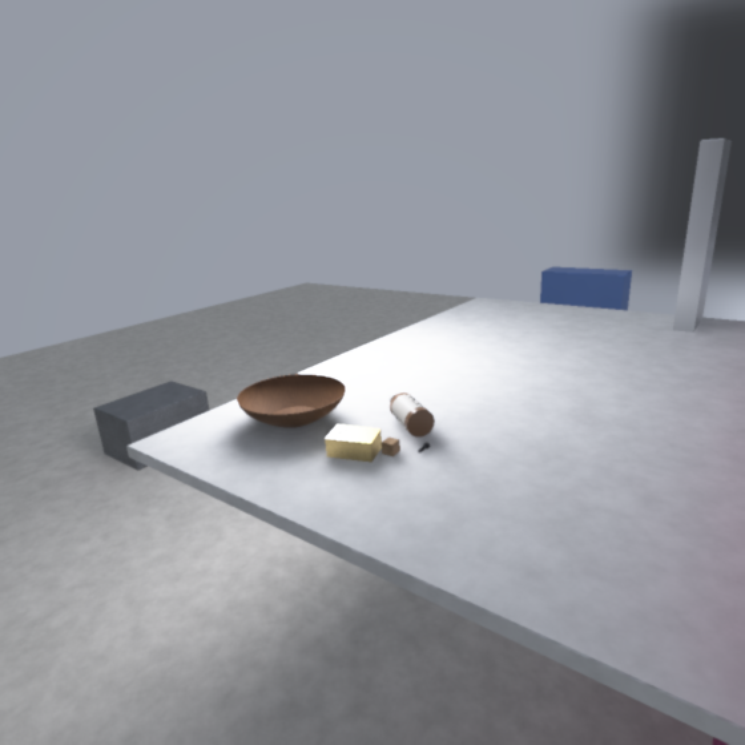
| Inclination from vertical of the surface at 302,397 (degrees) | 56° |
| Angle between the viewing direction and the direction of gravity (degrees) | 70° |
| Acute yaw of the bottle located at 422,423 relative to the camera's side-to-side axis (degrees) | 72° |
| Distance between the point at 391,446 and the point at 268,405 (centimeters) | 38.6 centimetres |
